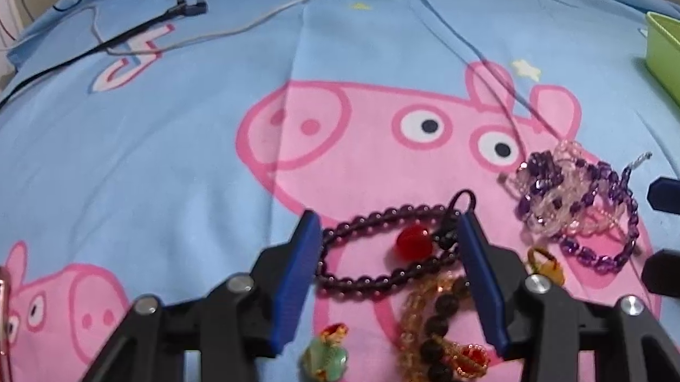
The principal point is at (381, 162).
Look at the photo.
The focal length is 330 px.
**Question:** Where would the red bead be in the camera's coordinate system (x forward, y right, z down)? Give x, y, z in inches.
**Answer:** (5.2, 0.4, 1.6)

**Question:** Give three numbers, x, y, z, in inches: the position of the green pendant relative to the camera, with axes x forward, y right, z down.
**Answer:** (3.7, -0.8, 3.0)

